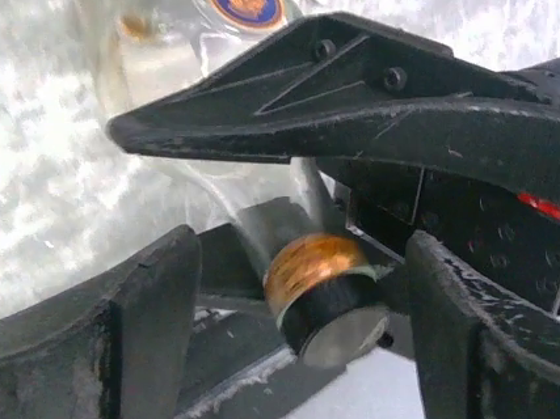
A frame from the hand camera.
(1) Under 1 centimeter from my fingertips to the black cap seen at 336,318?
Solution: No.
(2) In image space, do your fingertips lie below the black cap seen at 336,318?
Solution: No.
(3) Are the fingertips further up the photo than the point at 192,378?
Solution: Yes.
